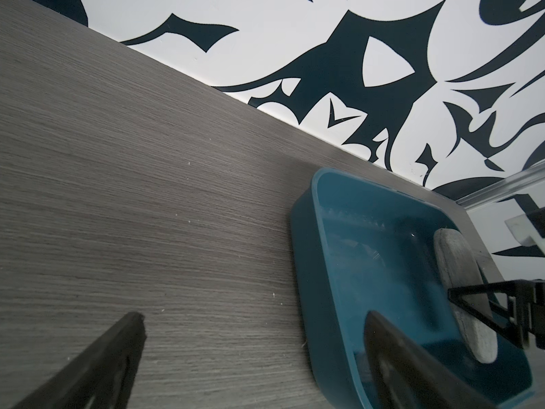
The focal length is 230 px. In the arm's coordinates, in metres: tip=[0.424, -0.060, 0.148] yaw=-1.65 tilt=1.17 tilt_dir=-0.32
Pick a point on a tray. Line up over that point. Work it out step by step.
Tray: at (304, 265)
Spot straight below the gripper: (171, 353)
Gap right in the picture ≈ 0.125 m
Gap up in the picture ≈ 0.079 m
Picture right, in the arm's axes = (cos(yaw), sin(yaw)) = (cos(-1.65), sin(-1.65)) = (-0.079, -0.997)
Picture up, in the arm's axes = (-sin(yaw), cos(yaw)) = (0.997, -0.079)
Move = gap right * picture right + gap up * picture up = 0.125 * (-0.079, -0.997) + 0.079 * (0.997, -0.079) = (0.069, -0.131) m
New position = tip + move = (0.424, -0.060) + (0.069, -0.131) = (0.493, -0.191) m
Distance to move = sqrt(0.069^2 + (-0.131)^2) = 0.148 m
Already lined up (within 0.02 m)? 0.148 >= 0.02, so no
